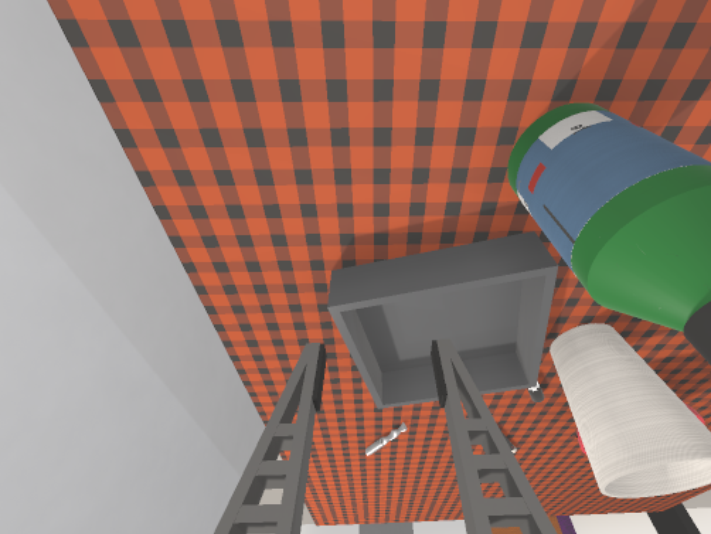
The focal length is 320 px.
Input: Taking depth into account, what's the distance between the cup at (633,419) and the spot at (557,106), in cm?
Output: Approx. 21.5 cm.
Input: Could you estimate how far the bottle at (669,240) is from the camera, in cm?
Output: Approx. 9.4 cm.
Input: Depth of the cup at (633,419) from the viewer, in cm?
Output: Approx. 21.2 cm.
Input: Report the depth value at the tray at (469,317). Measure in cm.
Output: Approx. 27.0 cm.
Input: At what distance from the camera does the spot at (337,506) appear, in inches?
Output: Approx. 26.3 in.
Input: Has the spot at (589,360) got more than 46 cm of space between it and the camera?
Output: No.
